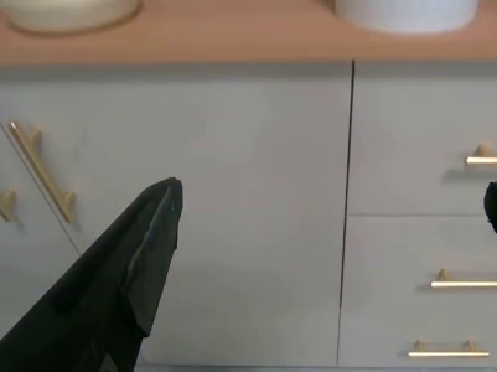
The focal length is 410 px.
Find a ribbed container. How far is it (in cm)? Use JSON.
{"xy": [409, 3], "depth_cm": 35.7}
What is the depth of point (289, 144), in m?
0.459
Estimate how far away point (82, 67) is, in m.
0.399
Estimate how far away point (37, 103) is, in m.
0.428
